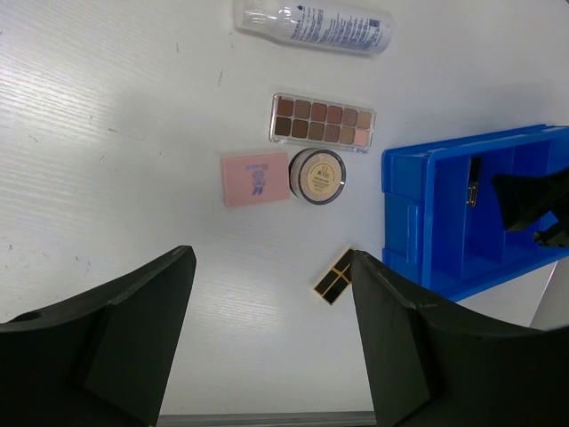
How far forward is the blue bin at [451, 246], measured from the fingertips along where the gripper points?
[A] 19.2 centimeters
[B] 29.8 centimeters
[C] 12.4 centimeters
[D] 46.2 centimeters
[A] 19.2 centimeters

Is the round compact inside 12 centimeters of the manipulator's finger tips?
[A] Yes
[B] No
[B] No

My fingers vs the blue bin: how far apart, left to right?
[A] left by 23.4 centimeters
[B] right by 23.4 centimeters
[B] right by 23.4 centimeters

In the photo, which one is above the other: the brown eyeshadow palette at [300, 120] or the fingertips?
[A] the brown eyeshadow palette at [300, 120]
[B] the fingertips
[A] the brown eyeshadow palette at [300, 120]

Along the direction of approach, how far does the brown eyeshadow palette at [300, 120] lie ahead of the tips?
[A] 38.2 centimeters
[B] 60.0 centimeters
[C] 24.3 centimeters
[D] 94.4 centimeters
[C] 24.3 centimeters

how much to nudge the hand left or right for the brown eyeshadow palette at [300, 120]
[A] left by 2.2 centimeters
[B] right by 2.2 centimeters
[B] right by 2.2 centimeters

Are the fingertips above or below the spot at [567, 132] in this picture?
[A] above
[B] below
[B] below

